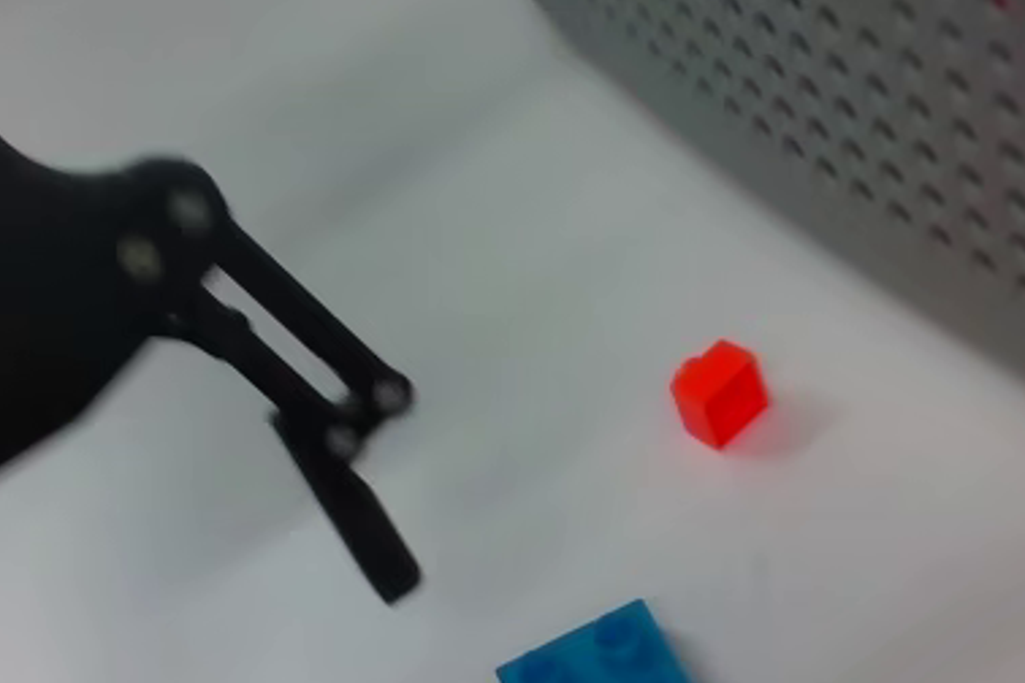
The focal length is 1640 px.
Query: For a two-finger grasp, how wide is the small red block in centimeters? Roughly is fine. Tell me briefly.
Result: The real-world width of the small red block is close to 2 cm.
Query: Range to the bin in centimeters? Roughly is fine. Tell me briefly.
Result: The depth of the bin is 26 cm.
